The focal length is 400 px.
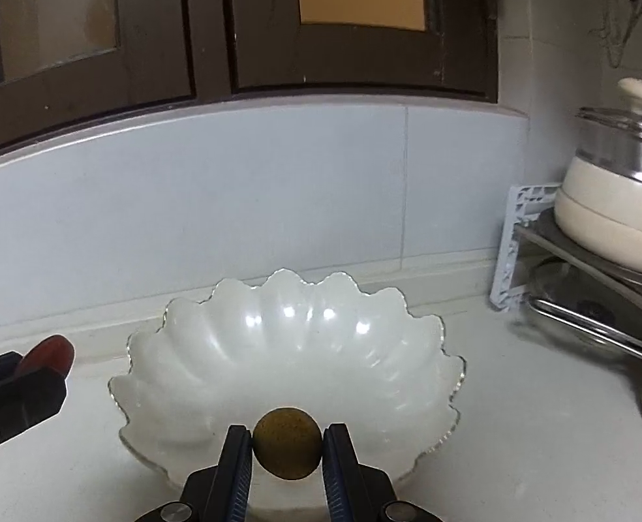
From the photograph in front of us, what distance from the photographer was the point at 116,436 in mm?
306

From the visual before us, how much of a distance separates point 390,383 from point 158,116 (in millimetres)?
351

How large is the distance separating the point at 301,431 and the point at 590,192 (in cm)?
37.9

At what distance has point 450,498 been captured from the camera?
0.253m

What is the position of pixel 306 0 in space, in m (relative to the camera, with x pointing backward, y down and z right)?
(-0.402, -0.309, -0.009)

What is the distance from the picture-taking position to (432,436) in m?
0.244

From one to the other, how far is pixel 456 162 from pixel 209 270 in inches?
12.34

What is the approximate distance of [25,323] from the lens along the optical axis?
37.7 cm

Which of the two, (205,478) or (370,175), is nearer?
(205,478)

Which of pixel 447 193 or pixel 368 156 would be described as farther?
pixel 447 193

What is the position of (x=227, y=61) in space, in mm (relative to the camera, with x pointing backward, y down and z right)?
(-402, -227, -98)

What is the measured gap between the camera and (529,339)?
0.437 meters

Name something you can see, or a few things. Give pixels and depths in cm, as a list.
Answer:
- brown round fruit (288, 444): 10.8 cm

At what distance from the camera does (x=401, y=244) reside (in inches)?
18.98

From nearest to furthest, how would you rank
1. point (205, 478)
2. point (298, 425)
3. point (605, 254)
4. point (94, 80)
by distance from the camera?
point (205, 478) → point (298, 425) → point (605, 254) → point (94, 80)

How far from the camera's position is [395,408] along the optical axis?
0.319 metres

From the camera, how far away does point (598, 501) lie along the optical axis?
9.01 inches

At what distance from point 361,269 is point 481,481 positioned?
280mm
